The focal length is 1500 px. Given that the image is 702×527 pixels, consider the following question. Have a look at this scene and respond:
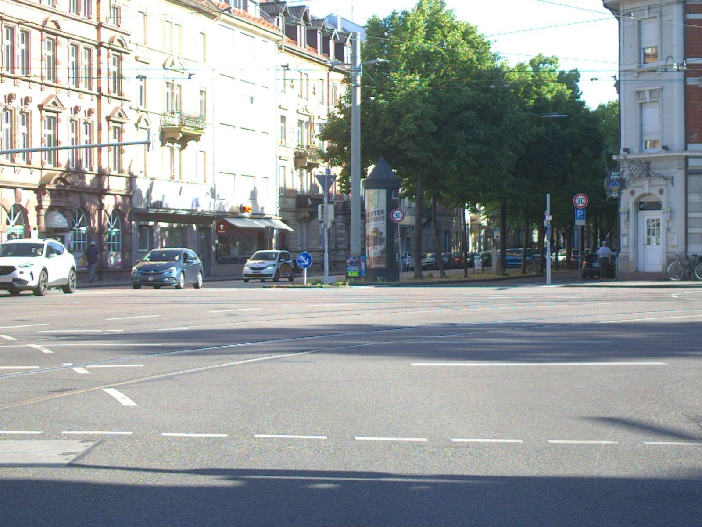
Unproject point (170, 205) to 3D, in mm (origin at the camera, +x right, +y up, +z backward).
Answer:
(-9502, 3027, -79192)

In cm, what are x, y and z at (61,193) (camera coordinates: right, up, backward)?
(-1309, 313, -6798)

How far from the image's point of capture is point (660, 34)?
193 ft

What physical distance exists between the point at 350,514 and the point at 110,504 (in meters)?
1.33

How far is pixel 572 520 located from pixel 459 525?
0.68 metres

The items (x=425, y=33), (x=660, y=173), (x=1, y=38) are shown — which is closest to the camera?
(x=660, y=173)

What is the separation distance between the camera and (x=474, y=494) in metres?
8.74

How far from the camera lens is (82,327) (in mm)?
23895

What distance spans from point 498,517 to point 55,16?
6273 centimetres

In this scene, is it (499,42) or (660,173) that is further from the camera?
(499,42)

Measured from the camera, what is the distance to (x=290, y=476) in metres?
9.22

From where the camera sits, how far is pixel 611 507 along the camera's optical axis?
8444 mm

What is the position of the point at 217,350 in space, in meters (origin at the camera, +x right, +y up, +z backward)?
(-1.69, -1.09, -18.97)

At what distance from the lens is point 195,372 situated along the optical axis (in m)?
15.7

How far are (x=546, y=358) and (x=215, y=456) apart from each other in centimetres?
860

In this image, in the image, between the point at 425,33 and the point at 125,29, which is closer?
the point at 425,33

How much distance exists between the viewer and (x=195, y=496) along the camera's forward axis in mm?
8482

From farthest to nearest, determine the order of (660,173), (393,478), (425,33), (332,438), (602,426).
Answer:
1. (425,33)
2. (660,173)
3. (602,426)
4. (332,438)
5. (393,478)

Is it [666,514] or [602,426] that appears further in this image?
[602,426]

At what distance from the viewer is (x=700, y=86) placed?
188 ft

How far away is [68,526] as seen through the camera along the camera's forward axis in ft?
25.0

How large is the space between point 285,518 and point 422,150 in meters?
60.1

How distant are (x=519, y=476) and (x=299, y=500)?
1.68 m
